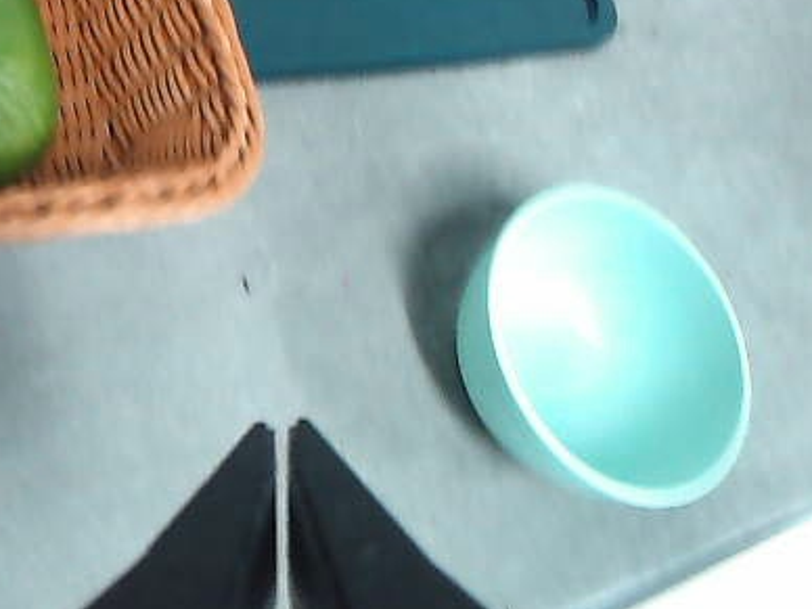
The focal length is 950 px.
I'm curious how wide the bowl at <599, 335> is.
~4.6 in
